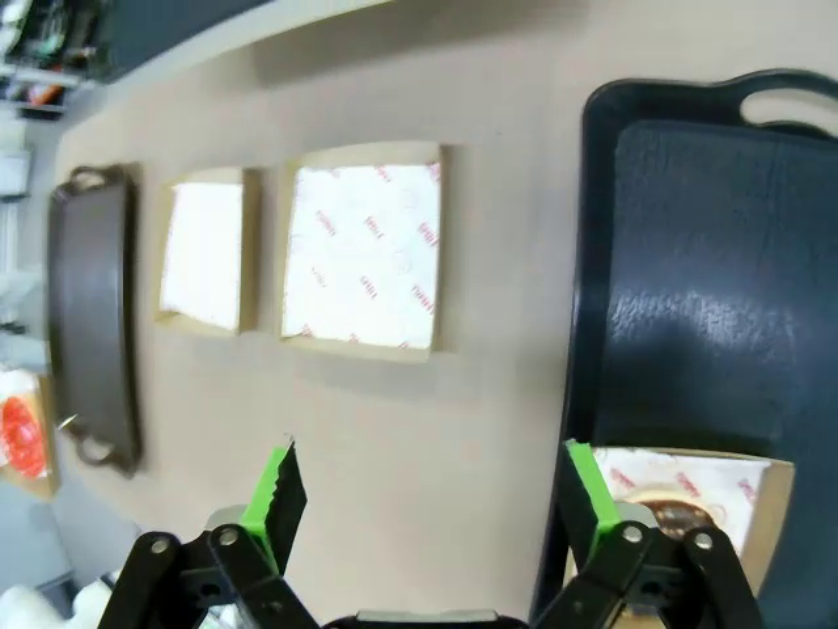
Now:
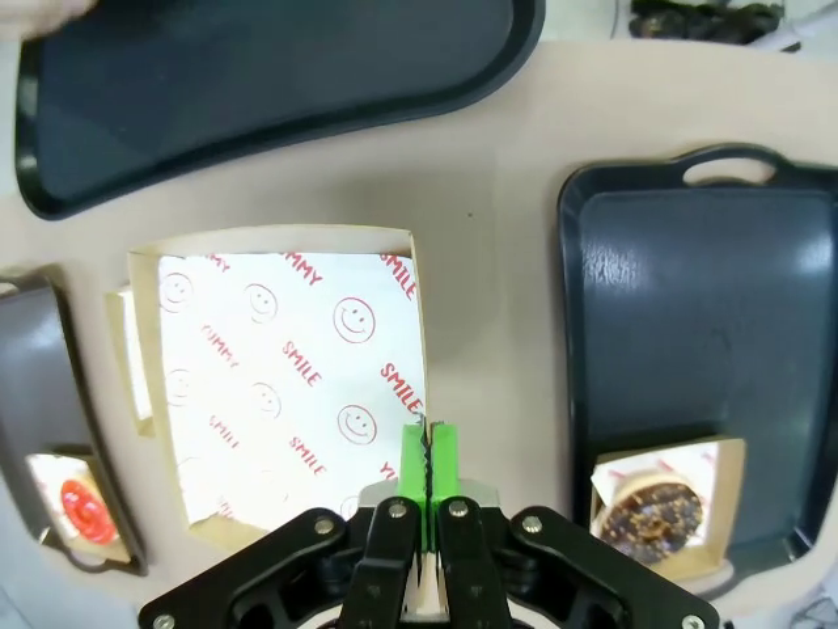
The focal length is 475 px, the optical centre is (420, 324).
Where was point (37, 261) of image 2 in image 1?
[122, 159]
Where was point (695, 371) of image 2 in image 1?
[747, 362]
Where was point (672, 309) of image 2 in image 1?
[722, 272]
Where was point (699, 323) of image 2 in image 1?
[757, 297]
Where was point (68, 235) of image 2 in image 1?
[151, 137]
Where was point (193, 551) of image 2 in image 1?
[180, 461]
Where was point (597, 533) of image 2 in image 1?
hidden
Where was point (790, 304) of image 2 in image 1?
out of view
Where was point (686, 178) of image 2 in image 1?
[745, 114]
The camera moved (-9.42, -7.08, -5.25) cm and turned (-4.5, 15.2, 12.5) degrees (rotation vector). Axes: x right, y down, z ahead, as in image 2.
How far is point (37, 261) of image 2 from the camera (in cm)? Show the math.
Same point in image 1: (122, 159)
Lens distortion: too large to triangulate
Estimated depth: about 40.8 cm
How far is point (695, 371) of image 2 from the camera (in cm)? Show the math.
Same point in image 1: (747, 362)
Lens distortion: too large to triangulate
Estimated depth: about 33.7 cm
